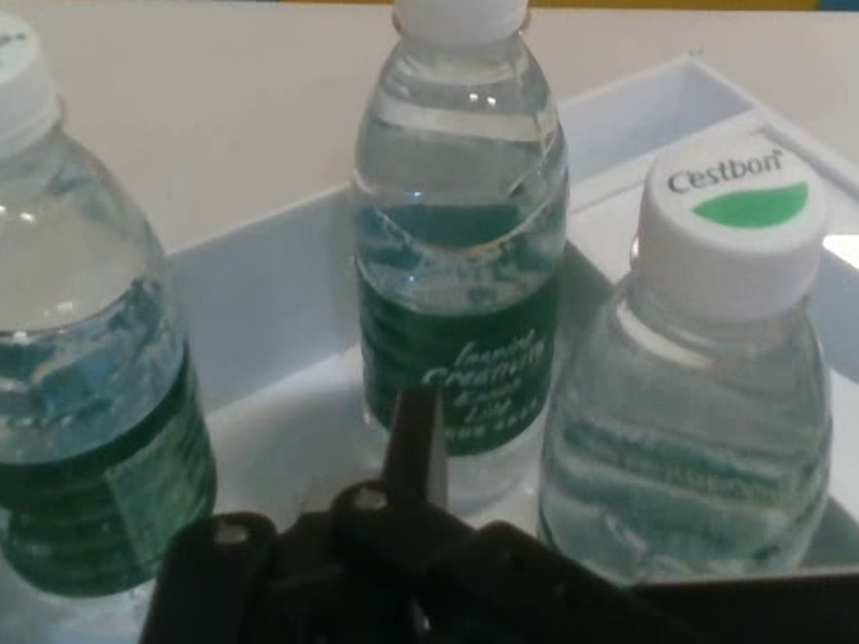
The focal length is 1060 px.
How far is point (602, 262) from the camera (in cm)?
33.2
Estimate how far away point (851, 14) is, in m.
0.603
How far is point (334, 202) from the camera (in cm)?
35.2
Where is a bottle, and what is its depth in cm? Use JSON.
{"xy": [687, 436], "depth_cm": 19.8}
